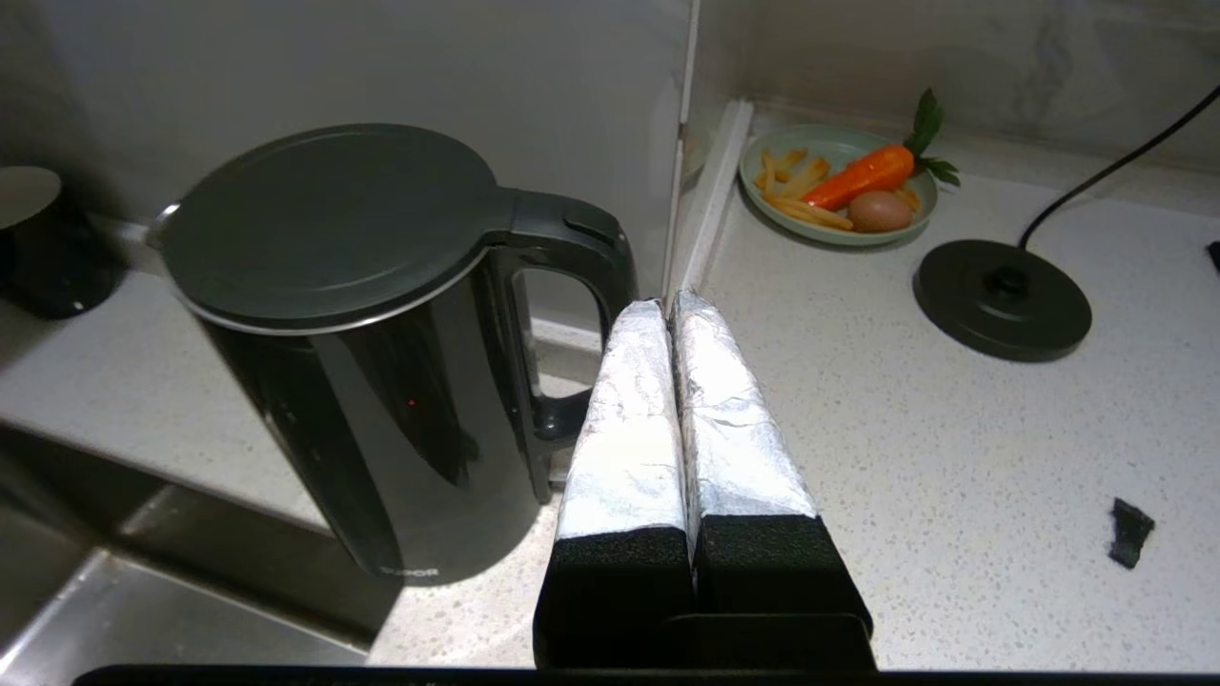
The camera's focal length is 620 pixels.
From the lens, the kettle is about 0.225 m away.
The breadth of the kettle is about 0.159 m.
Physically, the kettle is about 0.228 m in length.
